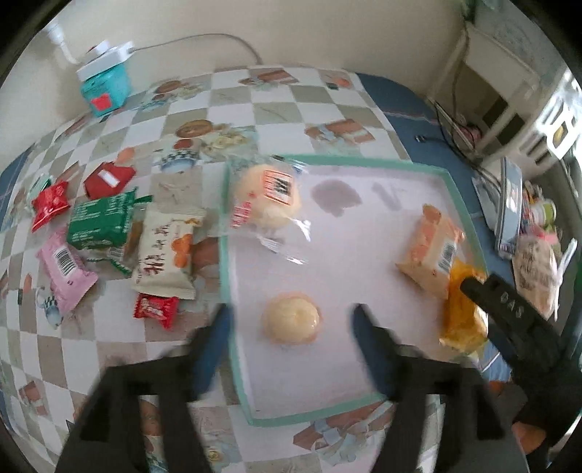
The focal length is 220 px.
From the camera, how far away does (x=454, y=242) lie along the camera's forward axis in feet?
0.61

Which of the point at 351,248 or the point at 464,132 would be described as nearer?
the point at 351,248

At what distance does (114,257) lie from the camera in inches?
6.37

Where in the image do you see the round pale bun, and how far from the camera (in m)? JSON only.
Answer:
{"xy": [291, 317], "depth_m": 0.147}

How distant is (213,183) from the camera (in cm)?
22.0

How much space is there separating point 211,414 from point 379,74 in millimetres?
672

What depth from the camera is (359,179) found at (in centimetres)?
24.3

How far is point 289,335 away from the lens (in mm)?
147

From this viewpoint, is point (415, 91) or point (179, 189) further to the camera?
point (415, 91)

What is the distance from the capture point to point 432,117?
0.35 metres

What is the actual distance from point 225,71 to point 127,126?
0.21 metres

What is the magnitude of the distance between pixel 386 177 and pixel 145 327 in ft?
1.01

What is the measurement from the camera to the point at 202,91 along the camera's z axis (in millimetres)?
282

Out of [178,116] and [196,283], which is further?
[178,116]

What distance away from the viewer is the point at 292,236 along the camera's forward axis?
0.676ft

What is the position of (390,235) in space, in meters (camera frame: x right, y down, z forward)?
(0.109, -0.016, 0.223)

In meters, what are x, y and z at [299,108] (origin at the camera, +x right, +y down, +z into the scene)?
(0.015, -0.209, 0.283)

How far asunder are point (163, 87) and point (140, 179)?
23.8 centimetres
